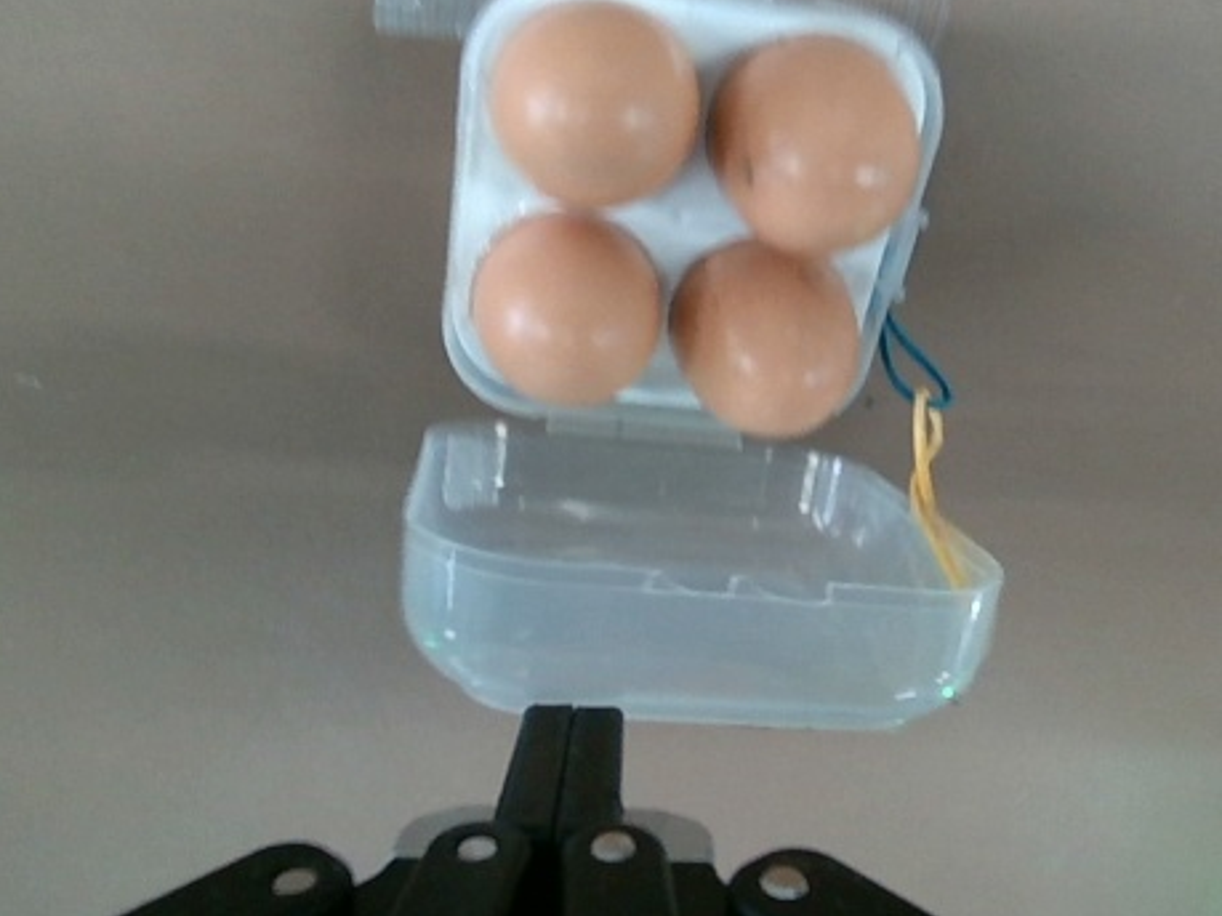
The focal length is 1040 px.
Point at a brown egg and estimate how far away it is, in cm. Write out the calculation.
Location: (592, 81)
Endpoints: (491, 103), (698, 103)
Size in pixels = 698 - 491 = 207 px
Physical size: about 4.1 cm
Distance = focal length * physical size / size in pixels = 1040 * 4.1 / 207 = 20.6 cm
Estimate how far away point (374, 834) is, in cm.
37.6
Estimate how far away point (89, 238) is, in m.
0.256
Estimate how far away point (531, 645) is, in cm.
22.7
